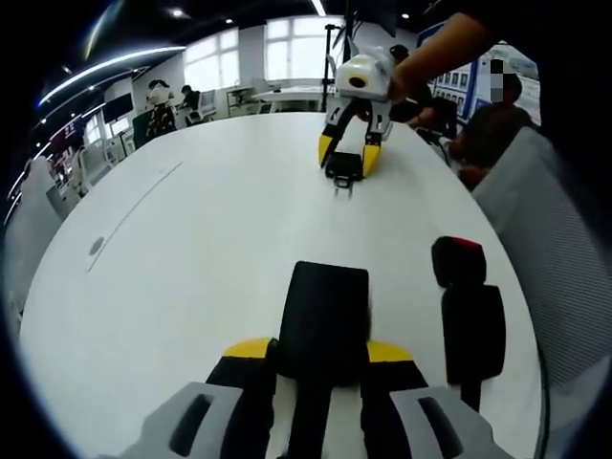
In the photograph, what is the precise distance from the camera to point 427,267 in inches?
6.94

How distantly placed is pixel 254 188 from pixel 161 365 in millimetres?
236

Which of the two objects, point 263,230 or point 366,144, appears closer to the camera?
point 263,230

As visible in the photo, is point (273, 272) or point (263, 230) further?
point (263, 230)

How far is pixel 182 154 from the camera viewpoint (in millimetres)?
391

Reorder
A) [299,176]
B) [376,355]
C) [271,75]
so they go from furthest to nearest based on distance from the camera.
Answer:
[271,75], [299,176], [376,355]

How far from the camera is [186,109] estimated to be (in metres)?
2.69

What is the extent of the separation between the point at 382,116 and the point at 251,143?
0.28m

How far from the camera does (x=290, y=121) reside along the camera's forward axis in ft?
1.70

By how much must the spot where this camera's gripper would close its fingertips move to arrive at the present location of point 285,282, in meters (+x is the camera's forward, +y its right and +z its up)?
(0.050, -0.028, 0.025)

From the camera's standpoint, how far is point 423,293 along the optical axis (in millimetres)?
158

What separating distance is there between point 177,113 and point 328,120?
13.797 feet

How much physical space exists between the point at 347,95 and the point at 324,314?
302 millimetres

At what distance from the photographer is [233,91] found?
3.13 m

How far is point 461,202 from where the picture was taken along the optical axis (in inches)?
10.13

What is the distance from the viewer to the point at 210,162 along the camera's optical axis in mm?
335

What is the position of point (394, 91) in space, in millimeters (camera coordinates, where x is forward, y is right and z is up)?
(236, 126, 239)

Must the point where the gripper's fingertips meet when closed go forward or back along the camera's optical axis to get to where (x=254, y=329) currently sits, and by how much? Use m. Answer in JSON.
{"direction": "forward", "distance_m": 0.021}

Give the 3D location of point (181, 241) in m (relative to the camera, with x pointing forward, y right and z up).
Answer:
(0.194, -0.151, 0.001)

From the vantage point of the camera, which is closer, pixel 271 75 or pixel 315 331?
pixel 315 331

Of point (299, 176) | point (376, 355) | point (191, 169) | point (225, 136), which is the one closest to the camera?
point (376, 355)

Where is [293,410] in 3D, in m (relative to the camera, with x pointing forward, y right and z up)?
(0.097, -0.014, -0.109)

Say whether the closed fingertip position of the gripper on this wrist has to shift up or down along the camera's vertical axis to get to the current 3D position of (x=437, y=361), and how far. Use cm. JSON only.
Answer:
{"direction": "down", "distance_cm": 3.4}

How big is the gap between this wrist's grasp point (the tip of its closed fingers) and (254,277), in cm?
8.1

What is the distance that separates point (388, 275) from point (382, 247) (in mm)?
34

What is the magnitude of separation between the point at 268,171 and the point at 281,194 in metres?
0.07

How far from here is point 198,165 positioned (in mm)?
328
